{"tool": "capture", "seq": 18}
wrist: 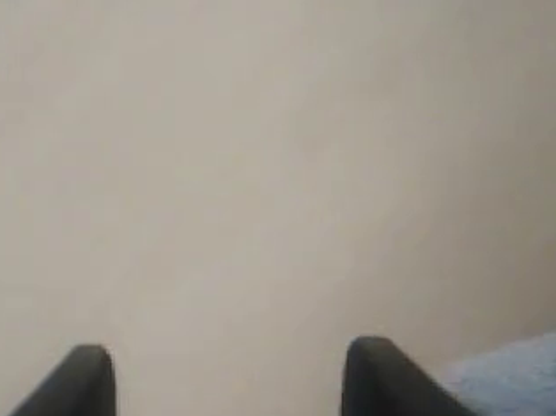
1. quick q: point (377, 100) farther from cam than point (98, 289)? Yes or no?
no
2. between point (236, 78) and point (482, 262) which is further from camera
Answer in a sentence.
My answer is point (236, 78).
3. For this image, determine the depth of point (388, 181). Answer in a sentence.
I'd say 23.8 cm.
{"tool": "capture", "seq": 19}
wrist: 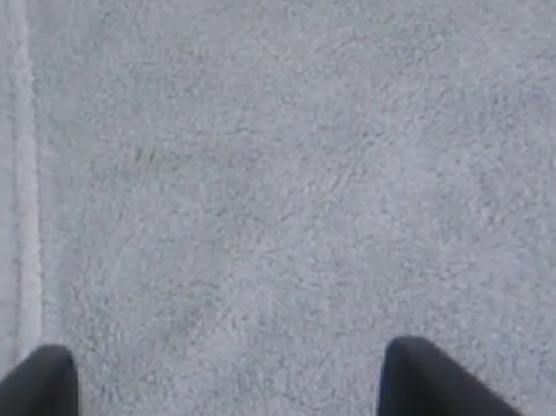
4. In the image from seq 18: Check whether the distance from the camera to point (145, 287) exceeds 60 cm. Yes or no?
no
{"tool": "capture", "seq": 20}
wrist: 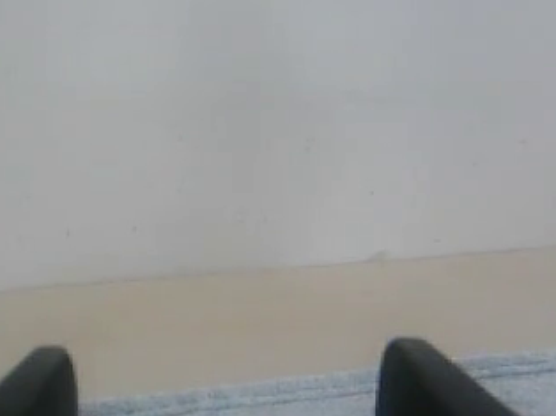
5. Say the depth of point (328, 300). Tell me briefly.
Roughly 69.4 cm from the viewpoint.
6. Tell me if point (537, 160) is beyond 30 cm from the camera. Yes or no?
yes
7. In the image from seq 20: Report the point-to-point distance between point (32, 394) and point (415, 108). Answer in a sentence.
The distance is about 66.0 cm.
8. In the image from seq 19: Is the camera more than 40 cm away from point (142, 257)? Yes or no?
no
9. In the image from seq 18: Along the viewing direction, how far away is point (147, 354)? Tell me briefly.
Approximately 28.8 cm.
